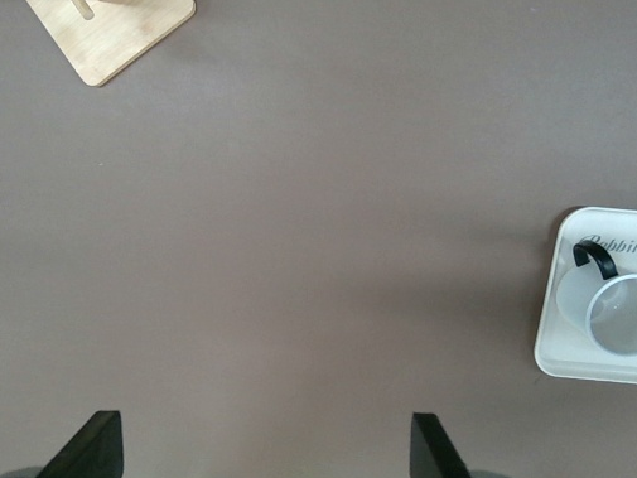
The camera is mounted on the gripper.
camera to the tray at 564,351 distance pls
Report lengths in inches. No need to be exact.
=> 25 in
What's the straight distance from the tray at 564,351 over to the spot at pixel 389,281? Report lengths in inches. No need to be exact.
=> 10 in
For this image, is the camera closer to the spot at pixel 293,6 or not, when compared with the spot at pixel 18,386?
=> Yes
